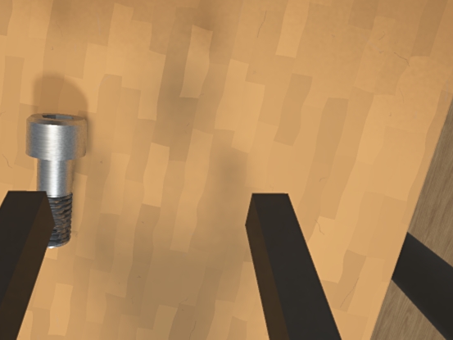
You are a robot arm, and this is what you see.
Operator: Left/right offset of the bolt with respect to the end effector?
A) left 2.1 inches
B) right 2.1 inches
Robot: A
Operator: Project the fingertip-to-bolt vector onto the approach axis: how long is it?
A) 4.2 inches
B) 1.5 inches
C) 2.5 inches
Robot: C
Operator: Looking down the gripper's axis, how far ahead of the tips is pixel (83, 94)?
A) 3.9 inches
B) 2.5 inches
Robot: A
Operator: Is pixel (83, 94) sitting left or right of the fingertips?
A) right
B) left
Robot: B
